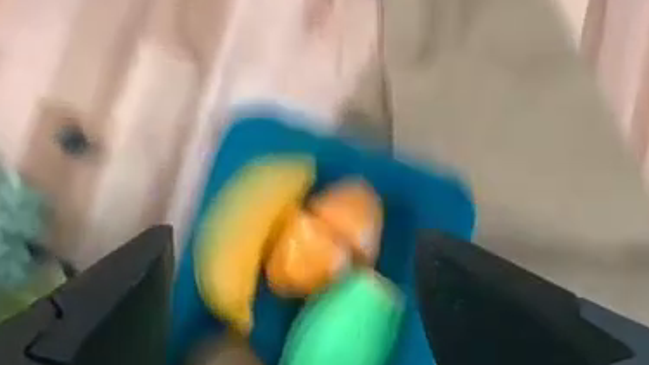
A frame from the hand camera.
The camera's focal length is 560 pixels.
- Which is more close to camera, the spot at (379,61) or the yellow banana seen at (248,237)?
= yellow banana seen at (248,237)
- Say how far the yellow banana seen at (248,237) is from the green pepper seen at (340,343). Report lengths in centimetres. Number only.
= 6.9
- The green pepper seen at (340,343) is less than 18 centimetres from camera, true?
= No
